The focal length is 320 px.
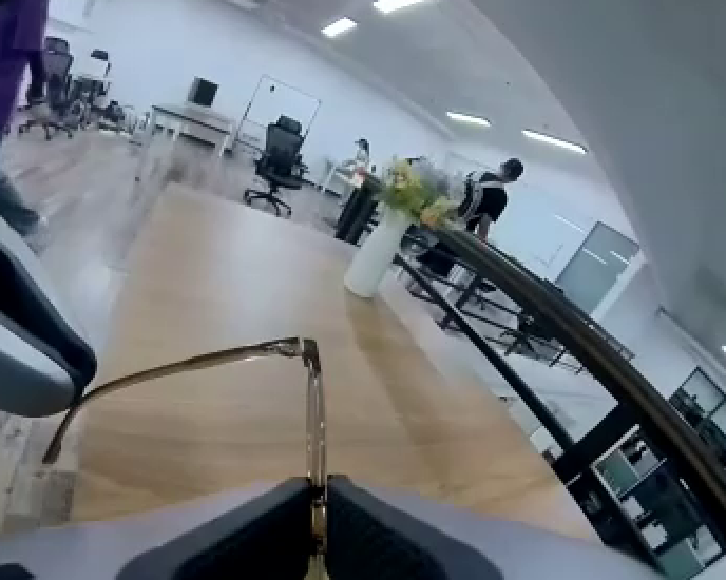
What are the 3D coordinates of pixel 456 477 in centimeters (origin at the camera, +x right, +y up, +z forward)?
(14.7, -27.7, 42.6)

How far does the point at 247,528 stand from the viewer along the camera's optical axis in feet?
0.218

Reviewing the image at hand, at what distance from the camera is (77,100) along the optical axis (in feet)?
10.196

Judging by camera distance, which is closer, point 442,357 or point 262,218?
point 442,357

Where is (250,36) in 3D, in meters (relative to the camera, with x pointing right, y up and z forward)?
(-1.845, 4.559, 4.682)

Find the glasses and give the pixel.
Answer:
[319, 410]

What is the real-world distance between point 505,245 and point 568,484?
5171mm

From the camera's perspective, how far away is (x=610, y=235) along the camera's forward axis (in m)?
4.322

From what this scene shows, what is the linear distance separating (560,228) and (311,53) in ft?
17.044

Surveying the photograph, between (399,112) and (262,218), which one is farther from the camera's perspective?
(399,112)

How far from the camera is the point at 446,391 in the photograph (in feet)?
2.096

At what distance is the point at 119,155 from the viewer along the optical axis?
120.60 inches

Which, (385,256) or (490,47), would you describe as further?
(490,47)

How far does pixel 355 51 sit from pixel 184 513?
6730 millimetres

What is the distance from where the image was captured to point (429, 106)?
5.801m

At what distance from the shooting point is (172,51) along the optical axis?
432.7 cm

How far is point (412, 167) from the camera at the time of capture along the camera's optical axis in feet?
2.394

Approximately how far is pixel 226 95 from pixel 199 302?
6.103 meters
